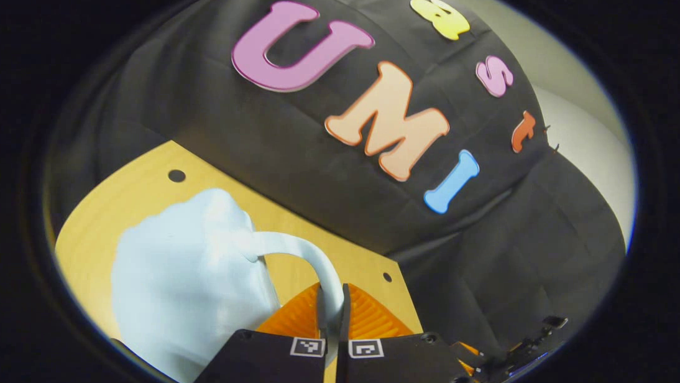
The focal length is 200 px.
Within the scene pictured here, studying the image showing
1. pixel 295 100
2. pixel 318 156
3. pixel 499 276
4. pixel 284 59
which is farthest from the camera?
pixel 499 276

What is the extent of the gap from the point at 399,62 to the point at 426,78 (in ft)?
0.307

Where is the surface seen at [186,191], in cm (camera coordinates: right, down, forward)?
(-40.2, -0.8, 41.0)

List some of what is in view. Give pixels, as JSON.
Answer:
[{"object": "pale shell", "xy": [184, 285]}]

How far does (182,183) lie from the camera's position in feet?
1.363

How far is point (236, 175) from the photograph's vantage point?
21.84 inches

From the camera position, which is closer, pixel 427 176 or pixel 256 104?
pixel 256 104

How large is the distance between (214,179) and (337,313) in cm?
58.1

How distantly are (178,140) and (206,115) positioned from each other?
16.6cm

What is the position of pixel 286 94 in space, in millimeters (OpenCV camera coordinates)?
(-127, -268, 418)

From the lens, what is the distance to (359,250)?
2.458 feet

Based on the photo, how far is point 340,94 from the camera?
0.434 meters

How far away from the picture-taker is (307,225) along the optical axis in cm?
66.6

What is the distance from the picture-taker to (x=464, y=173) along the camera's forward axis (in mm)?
626

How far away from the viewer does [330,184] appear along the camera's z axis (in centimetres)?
59.0

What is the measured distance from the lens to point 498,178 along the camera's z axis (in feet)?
2.179

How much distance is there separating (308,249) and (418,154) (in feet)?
1.734

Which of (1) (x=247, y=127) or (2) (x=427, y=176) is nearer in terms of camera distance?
(1) (x=247, y=127)
